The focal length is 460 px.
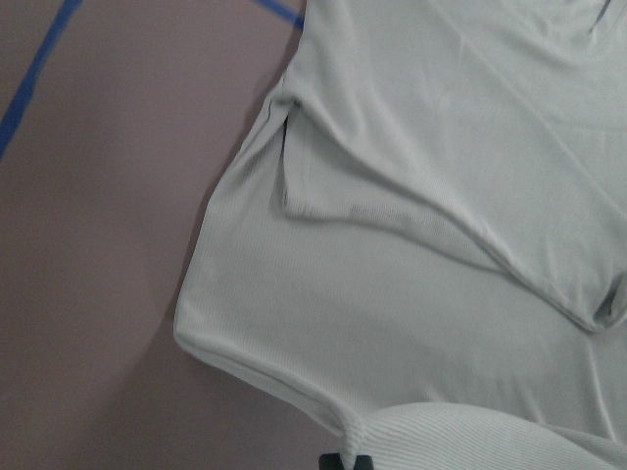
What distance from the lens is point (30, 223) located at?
29.0cm

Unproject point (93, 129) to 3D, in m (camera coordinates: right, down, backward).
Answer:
(-0.149, -0.073, -0.307)

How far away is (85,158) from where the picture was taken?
30.4 centimetres

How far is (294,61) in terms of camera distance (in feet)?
1.194

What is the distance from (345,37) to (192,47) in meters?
0.128

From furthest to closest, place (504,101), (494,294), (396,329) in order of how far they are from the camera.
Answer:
(504,101)
(494,294)
(396,329)

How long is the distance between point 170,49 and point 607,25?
468 mm

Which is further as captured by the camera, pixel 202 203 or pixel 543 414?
pixel 543 414

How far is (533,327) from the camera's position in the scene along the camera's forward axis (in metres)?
0.418

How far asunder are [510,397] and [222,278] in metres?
0.274

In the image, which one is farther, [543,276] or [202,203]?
[543,276]

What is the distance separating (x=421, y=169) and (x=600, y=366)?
0.269 m

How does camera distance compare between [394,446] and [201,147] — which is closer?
[394,446]

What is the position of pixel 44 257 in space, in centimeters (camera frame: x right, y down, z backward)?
(-17.2, 1.2, -29.1)

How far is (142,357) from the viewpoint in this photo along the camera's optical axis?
305 mm

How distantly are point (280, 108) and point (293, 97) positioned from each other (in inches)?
0.56

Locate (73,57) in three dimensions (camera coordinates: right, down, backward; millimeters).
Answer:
(-162, -122, -307)

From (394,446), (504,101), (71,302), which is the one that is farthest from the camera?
(504,101)

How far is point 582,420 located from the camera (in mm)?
427

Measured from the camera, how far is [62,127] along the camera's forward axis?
0.301 metres

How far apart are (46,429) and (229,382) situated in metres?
0.115

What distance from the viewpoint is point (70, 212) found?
298 mm

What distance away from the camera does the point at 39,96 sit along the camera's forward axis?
0.978ft
